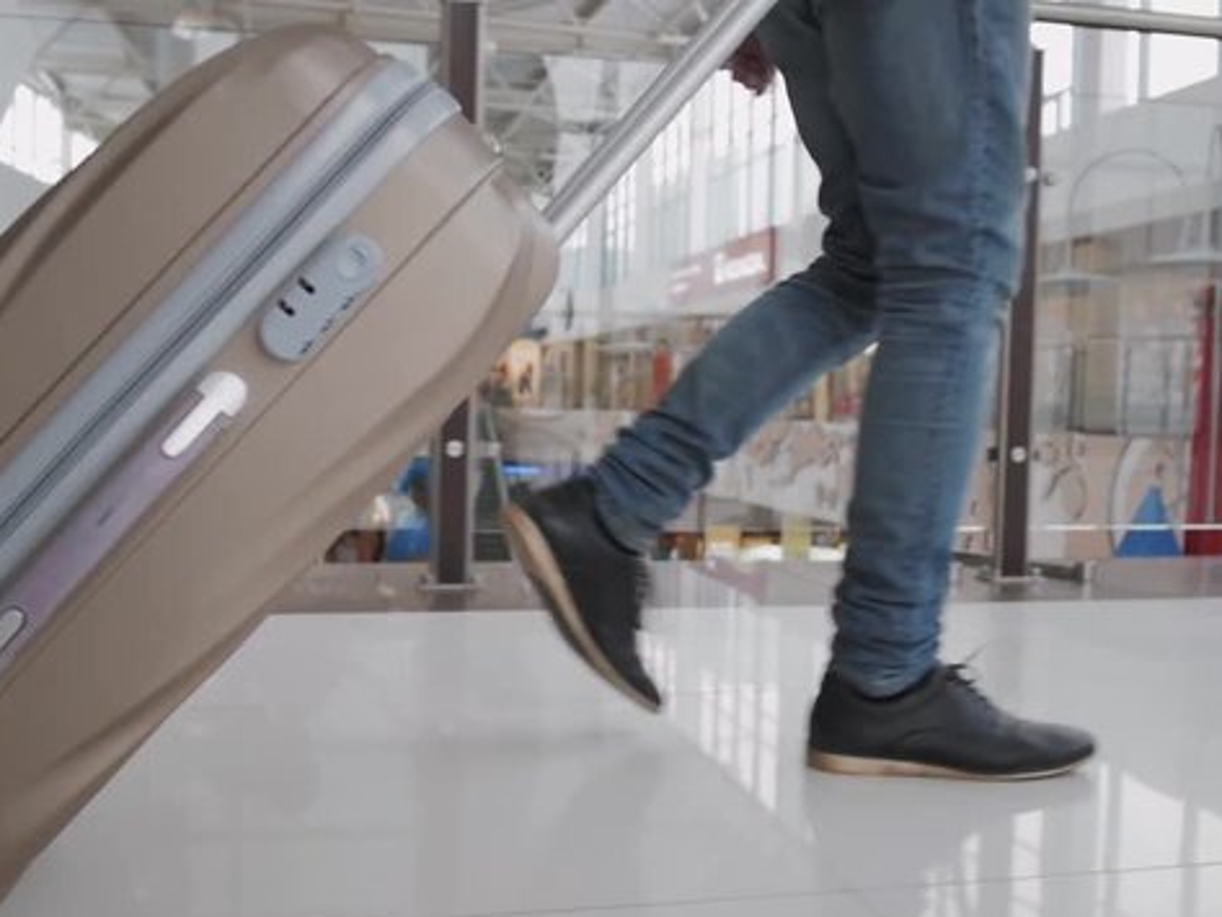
- Can you tell whether the dark leather shoe at (936, 734) is broader than 0.16 meters? Answer in JSON.
- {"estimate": false}
- how long is the dark leather shoe at (936, 734)
I need it in metres. Answer in JSON.
- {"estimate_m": 0.26}
- How long is the shoe sole at (923, 768) at its longest point? I need it in metres. Answer in JSON.
- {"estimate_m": 0.25}
- Quick one: depth of the shoe sole at (923, 768)? I need it in metres. Answer in JSON.
- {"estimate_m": 1.98}
